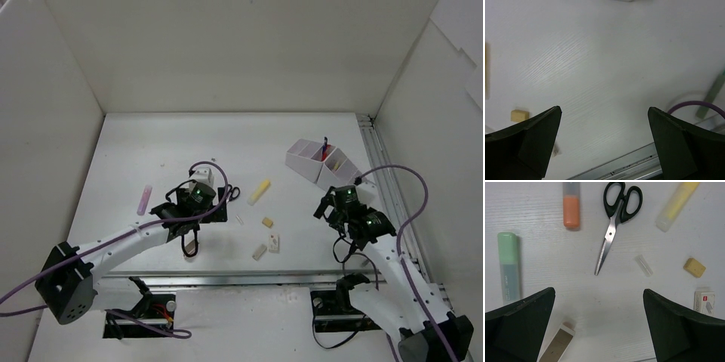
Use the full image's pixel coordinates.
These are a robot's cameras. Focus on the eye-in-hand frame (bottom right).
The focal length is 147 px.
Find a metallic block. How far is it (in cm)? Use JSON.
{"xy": [558, 345], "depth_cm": 21.0}
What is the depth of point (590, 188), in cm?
23.1
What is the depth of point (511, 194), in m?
0.215
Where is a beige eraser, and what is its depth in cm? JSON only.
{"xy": [694, 267], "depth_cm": 25.8}
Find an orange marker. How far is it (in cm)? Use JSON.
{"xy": [571, 208], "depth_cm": 21.4}
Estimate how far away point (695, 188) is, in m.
0.258
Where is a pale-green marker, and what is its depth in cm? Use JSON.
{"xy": [508, 264], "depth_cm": 20.8}
